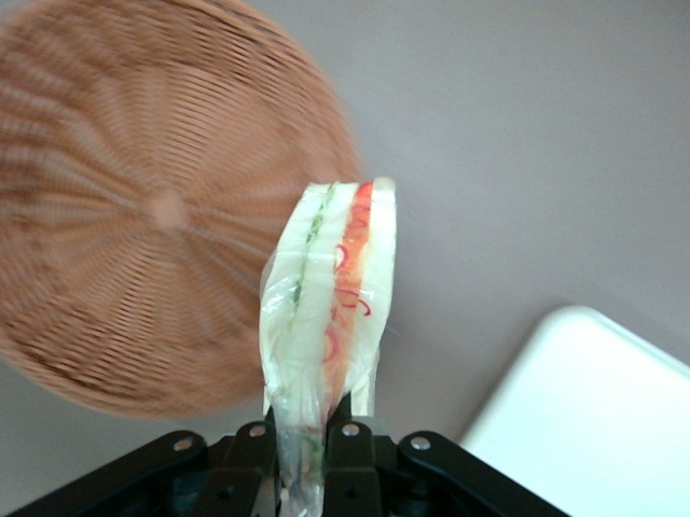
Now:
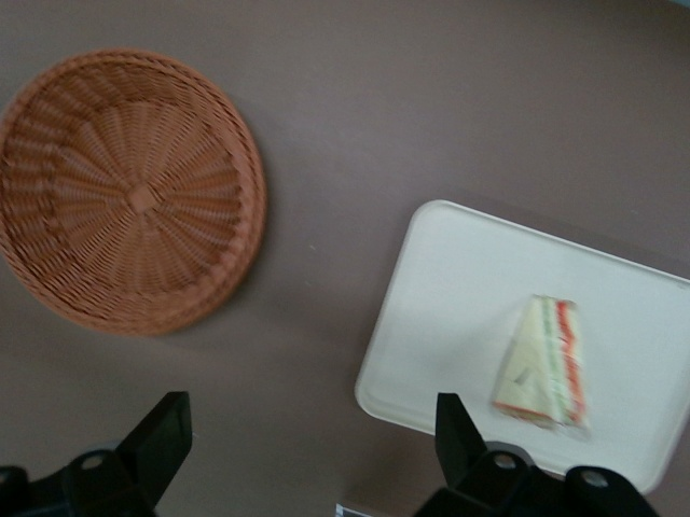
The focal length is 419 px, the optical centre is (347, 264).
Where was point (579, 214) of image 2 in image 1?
out of view
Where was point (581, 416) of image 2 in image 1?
out of view
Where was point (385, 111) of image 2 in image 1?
[544, 165]
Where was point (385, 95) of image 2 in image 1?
[550, 142]
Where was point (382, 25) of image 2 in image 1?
[573, 40]
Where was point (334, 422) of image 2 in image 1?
out of view
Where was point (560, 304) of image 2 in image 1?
out of view
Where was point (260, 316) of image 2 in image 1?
hidden
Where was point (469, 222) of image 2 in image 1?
[618, 345]
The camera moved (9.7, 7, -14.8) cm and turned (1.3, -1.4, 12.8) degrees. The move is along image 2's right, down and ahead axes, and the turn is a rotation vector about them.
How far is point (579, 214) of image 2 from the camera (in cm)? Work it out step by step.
Same point in image 1: out of view, so can't triangulate
Depth by eye ≈ 47.4 cm
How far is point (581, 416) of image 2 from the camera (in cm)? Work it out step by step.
Same point in image 1: out of view, so can't triangulate
Depth by eye ≈ 49.3 cm
